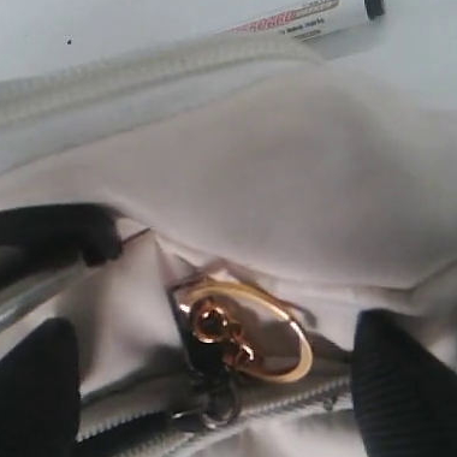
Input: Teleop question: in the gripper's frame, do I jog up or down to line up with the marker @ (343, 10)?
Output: Up.
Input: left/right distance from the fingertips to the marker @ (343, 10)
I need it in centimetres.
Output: 5.5 cm right.
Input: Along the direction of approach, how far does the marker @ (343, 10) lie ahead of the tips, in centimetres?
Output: ~15.9 cm.
